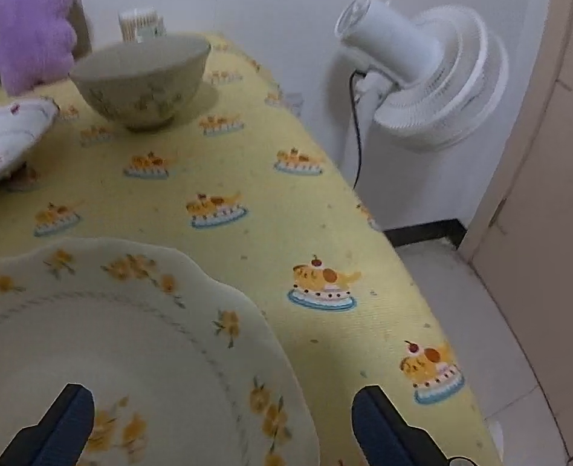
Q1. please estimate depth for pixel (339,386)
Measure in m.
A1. ~0.164 metres

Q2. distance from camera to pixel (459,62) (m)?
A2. ~0.476 metres

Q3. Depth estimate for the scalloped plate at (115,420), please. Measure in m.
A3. ~0.134 metres

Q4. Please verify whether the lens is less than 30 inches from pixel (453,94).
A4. Yes

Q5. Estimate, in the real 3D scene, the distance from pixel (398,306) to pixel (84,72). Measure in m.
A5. ~0.318 metres

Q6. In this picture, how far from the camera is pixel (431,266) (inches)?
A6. ~47.4 inches

